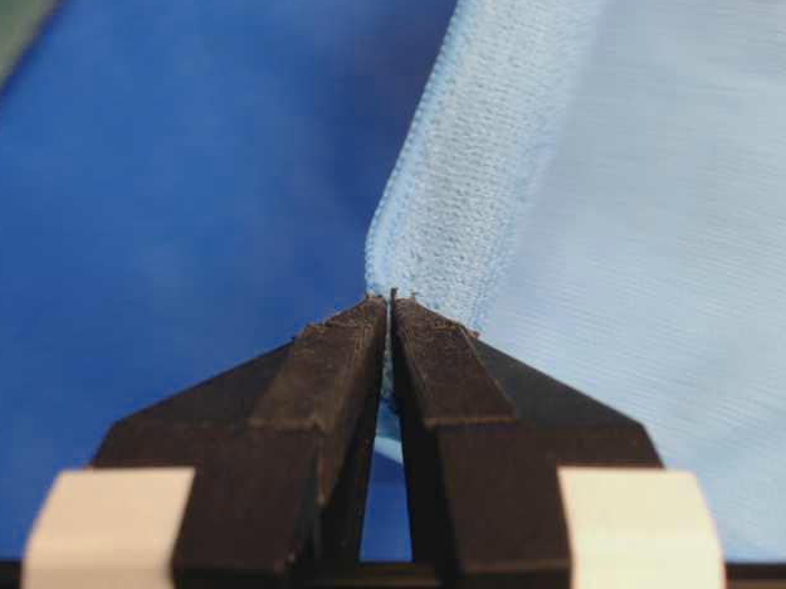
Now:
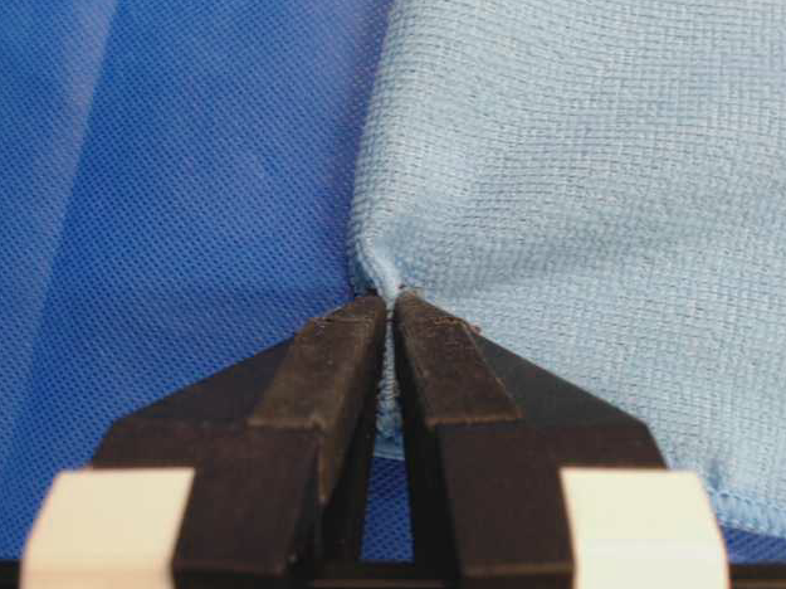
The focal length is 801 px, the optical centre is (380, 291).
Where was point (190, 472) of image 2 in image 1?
on the gripper
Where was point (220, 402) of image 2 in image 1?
on the gripper
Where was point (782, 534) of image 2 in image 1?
out of view
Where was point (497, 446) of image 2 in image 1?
on the gripper
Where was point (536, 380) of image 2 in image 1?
on the gripper
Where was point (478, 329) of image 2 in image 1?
moved
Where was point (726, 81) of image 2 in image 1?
out of view
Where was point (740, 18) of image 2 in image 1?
out of view
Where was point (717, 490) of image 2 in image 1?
out of view
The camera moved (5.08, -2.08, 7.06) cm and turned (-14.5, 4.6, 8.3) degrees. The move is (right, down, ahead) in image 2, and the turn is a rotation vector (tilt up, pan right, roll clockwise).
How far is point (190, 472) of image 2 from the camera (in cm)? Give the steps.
Match in image 1: it moves with the camera, so can't triangulate
Depth ≈ 7.5 cm
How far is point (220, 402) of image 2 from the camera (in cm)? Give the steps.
Match in image 1: it moves with the camera, so can't triangulate
Depth ≈ 9.4 cm
